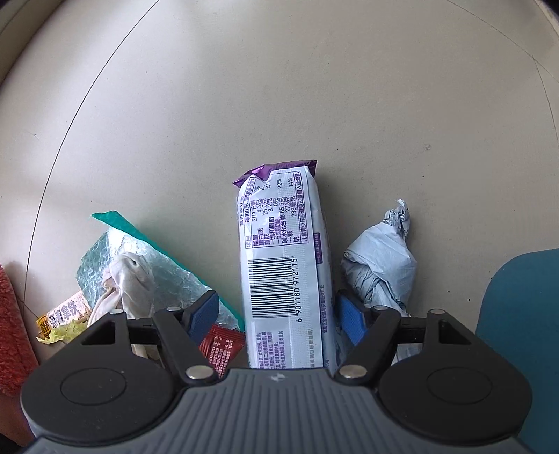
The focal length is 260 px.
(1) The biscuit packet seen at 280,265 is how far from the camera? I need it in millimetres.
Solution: ~129 millimeters
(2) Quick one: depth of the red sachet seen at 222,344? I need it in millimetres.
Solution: ~161 millimeters
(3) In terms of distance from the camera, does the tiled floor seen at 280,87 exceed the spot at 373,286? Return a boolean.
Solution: true
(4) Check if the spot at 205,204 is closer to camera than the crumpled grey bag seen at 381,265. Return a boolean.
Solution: false
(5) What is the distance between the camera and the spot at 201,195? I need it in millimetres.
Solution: ~195 millimeters
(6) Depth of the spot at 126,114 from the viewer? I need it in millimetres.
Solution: ~208 millimeters
